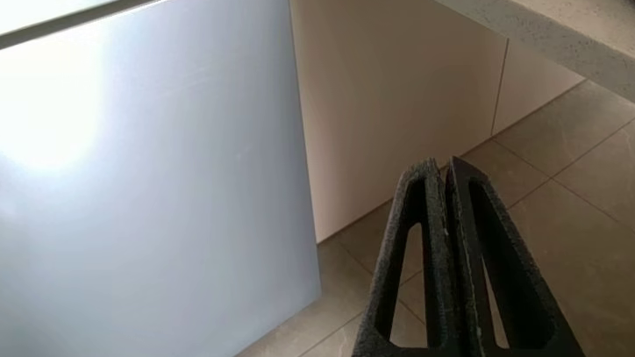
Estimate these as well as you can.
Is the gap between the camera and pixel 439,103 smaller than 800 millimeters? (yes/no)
No.

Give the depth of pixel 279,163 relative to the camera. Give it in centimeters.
The camera is 95.1 centimeters from pixel 279,163.

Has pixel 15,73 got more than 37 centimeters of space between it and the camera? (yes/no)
Yes.

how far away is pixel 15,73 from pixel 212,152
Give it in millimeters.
Approximately 277 millimeters.

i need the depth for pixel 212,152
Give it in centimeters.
Close to 85.7 centimeters.

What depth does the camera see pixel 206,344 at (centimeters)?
Pixel 206,344 sits about 112.1 centimeters away.

